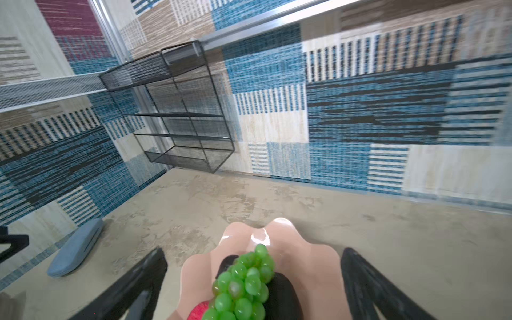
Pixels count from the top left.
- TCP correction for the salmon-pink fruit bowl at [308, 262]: Right: 0.09 m and down: 0.18 m
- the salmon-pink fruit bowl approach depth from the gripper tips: 0.12 m
